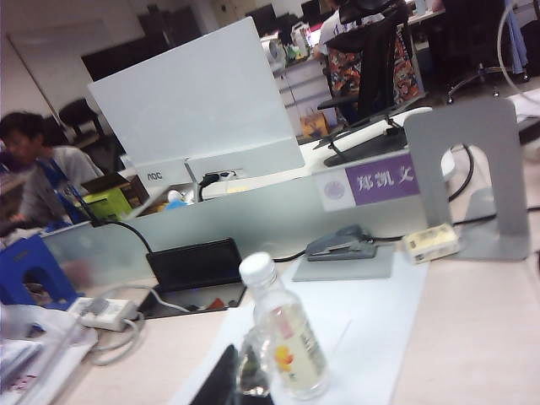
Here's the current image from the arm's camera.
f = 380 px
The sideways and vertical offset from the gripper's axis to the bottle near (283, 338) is 1.4 cm right and 29.2 cm down.
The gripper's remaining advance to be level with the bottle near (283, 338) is 23.9 cm.
